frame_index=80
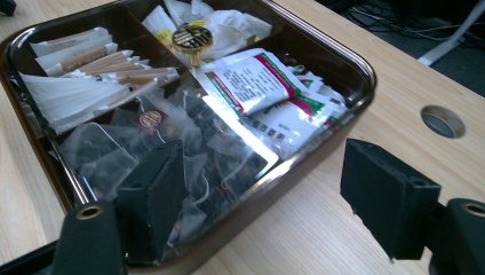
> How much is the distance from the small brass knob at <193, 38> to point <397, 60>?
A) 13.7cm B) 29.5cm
B
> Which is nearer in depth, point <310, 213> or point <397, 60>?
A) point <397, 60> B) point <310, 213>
B
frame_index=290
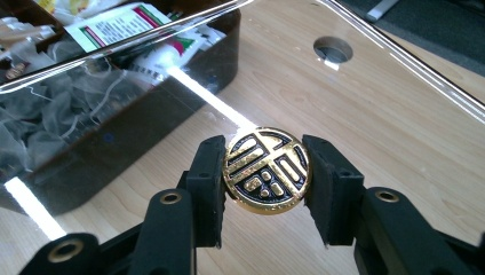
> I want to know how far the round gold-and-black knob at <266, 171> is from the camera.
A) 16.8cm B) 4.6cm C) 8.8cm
C
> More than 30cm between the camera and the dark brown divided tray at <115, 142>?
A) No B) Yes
A
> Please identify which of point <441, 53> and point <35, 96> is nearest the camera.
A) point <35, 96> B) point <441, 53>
A
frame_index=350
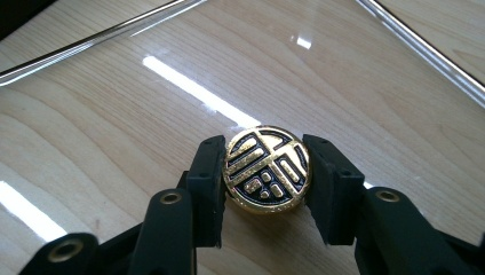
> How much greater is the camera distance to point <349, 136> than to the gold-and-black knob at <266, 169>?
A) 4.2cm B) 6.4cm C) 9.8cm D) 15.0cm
A
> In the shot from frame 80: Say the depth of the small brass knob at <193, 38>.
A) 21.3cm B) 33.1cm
A
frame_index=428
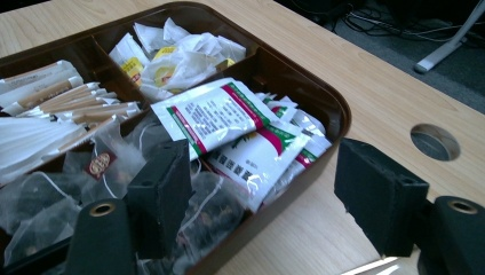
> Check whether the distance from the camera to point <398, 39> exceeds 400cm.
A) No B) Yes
A
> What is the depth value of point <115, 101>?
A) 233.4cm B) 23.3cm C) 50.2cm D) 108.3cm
B
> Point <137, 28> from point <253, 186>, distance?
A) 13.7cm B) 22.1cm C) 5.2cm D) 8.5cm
B
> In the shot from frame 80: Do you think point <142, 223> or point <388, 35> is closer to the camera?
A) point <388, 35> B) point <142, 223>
B
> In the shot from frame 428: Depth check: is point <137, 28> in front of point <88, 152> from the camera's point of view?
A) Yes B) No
B
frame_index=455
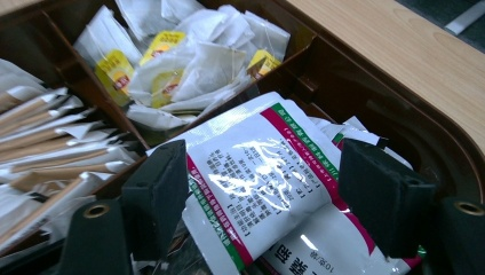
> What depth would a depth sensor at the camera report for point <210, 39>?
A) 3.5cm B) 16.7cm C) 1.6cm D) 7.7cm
B
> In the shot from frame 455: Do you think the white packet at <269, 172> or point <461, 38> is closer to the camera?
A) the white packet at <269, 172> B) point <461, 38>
A
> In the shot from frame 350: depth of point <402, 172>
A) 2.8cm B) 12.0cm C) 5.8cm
B
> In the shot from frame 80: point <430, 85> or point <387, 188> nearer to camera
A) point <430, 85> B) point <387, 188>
B
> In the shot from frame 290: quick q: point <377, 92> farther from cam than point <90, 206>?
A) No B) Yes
B
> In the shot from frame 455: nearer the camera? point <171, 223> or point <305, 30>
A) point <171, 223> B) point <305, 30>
A
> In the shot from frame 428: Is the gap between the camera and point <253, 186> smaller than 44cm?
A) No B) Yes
B
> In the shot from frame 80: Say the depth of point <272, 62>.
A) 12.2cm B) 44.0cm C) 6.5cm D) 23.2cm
D
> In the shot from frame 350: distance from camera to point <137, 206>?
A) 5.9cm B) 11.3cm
B
